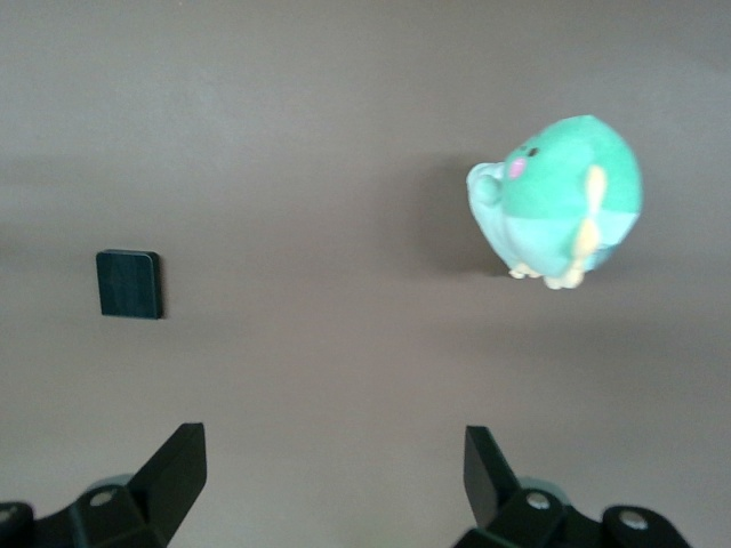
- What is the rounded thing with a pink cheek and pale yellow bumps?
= It is a soft plush toy that looks like a little dinosaur.
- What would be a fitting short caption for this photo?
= A teal plush toy and a dark square object sit on a plain grey surface in front of a gripper.
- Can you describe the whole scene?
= A plain greyish surface holds a dark, square item with rounded corners on the left and a green and pale blue stuffed toy on the right. Two black gripper fingers reach in from the bottom corners. The rest of the surface is bare apart from some soft shadows.
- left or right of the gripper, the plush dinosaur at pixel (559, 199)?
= right
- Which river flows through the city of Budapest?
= The Danube flows through Budapest.
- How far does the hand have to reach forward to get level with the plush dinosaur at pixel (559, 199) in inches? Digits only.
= 6.8
